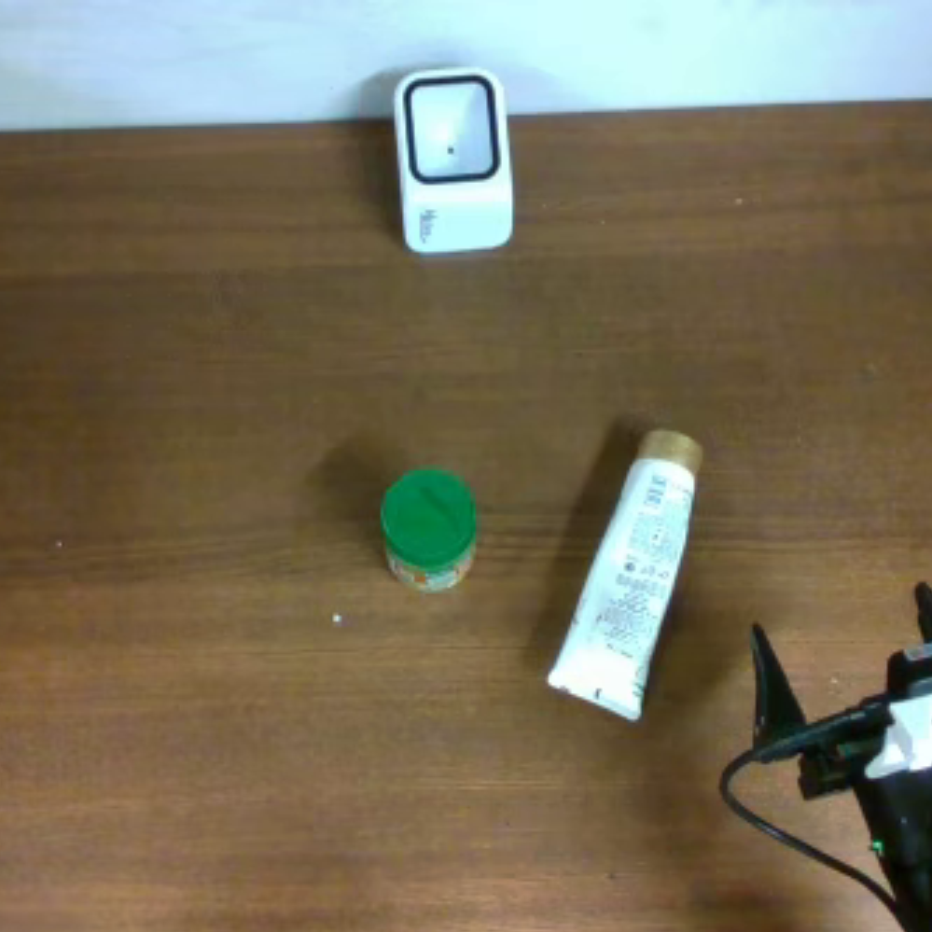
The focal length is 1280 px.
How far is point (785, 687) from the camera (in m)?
0.723
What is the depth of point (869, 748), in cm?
69.6
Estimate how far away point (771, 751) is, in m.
0.714
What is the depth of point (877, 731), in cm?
69.8
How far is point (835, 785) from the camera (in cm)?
73.0
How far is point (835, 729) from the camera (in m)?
0.701
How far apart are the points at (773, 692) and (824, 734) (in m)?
0.037
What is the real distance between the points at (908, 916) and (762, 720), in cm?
13.3
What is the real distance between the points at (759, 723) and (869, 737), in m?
0.075
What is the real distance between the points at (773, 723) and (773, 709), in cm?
1.0
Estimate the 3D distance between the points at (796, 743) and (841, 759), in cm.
2.6
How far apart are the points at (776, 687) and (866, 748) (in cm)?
5.8
